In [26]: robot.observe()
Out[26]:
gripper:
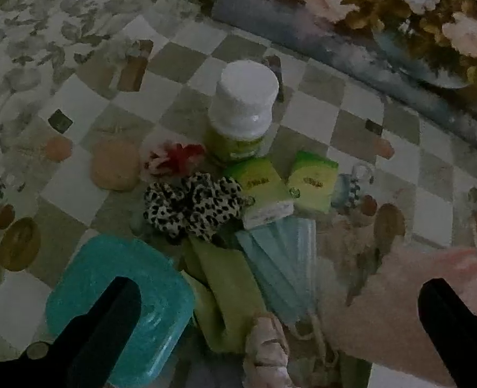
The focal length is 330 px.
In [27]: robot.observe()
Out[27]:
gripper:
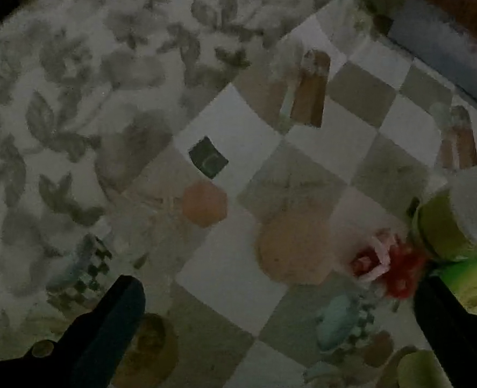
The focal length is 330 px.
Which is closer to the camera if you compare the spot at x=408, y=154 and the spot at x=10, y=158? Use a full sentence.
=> Between the spot at x=408, y=154 and the spot at x=10, y=158, the one more in the foreground is the spot at x=10, y=158.
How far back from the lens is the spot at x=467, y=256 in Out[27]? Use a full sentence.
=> In camera coordinates, the spot at x=467, y=256 in Out[27] has a depth of 0.191 m.
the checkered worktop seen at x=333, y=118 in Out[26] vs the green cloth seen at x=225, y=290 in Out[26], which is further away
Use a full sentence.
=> Of the checkered worktop seen at x=333, y=118 in Out[26] and the green cloth seen at x=225, y=290 in Out[26], the one farther from the camera is the checkered worktop.
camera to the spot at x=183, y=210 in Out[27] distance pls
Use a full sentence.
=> The spot at x=183, y=210 in Out[27] has a depth from the camera of 0.214 m.
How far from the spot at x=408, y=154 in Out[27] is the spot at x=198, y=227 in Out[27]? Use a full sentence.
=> The spot at x=408, y=154 in Out[27] lies at a distance from the spot at x=198, y=227 in Out[27] of about 0.193 m.
